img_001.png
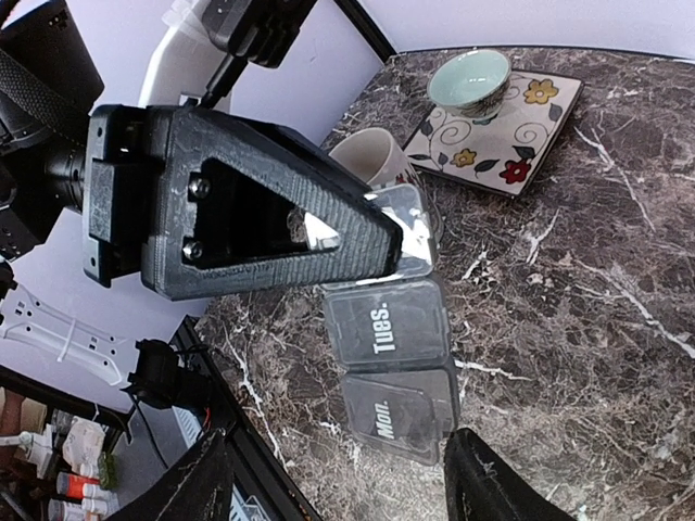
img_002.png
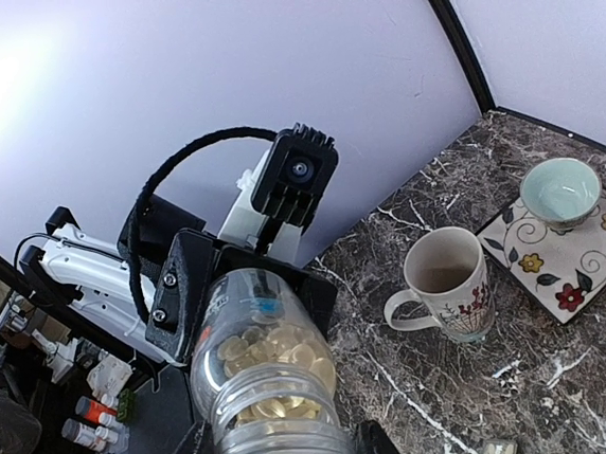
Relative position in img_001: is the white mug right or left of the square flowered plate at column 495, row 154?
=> Left.
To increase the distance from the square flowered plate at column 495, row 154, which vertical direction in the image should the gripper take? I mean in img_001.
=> Down.
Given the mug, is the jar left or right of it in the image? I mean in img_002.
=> Left.
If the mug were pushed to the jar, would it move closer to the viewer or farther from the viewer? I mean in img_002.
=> Closer.
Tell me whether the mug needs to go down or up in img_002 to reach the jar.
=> Down.
